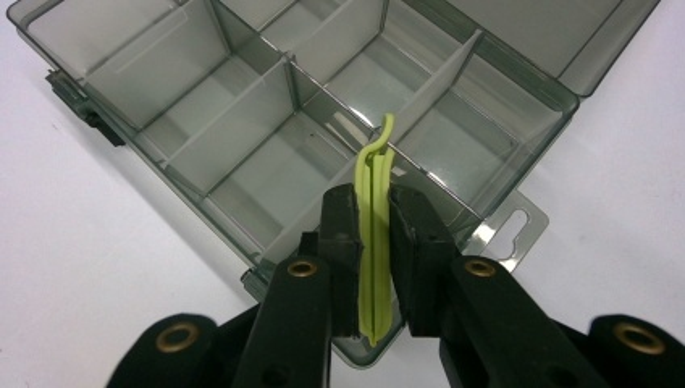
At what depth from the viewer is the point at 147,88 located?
0.508 feet

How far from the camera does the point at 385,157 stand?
8.6 cm

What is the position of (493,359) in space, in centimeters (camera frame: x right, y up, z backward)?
(2.1, -2.4, -4.9)

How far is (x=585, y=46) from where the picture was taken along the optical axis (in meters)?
0.19

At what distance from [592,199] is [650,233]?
30 millimetres

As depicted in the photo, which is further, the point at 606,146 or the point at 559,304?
the point at 606,146

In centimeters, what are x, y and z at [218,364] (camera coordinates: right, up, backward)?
(-2.0, -2.8, -5.8)

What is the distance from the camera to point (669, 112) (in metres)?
0.18

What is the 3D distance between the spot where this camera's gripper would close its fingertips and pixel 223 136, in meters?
0.07

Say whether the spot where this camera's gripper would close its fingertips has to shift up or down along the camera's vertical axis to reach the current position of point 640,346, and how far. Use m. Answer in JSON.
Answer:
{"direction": "down", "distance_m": 0.017}

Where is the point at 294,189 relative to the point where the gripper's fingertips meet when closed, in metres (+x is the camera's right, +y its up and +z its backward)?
(-0.031, 0.008, -0.052)

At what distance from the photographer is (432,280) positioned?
72mm

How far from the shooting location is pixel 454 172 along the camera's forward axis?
0.553 ft

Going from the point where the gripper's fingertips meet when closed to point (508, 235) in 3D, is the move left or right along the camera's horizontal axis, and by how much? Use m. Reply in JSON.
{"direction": "right", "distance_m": 0.053}

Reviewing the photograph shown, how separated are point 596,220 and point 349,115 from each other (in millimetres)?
129

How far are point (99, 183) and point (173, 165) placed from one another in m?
0.07

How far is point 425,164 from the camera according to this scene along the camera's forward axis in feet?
0.56

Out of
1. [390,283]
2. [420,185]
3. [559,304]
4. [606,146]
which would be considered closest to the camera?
[390,283]

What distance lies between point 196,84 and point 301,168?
0.07 m

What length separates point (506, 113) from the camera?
177 mm

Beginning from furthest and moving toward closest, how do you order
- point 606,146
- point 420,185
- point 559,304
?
1. point 606,146
2. point 559,304
3. point 420,185

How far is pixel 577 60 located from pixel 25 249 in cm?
28.3

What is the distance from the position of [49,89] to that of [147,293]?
0.388ft

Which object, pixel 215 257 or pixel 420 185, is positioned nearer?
pixel 420 185

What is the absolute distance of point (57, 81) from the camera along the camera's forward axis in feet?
0.45

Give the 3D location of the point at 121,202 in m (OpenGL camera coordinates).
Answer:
(-0.102, -0.004, -0.162)

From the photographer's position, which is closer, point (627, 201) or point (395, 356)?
point (395, 356)
